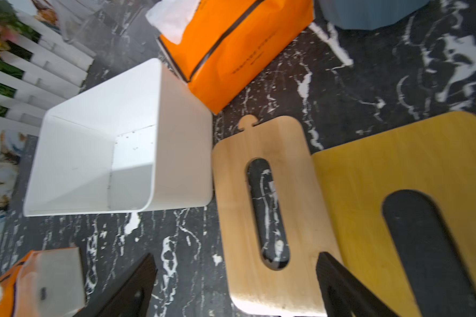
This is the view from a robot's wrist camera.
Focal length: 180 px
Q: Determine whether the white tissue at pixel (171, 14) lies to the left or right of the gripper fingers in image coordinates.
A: Left
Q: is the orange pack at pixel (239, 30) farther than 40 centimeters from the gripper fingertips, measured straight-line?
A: No
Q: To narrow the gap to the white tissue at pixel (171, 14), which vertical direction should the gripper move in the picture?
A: Up
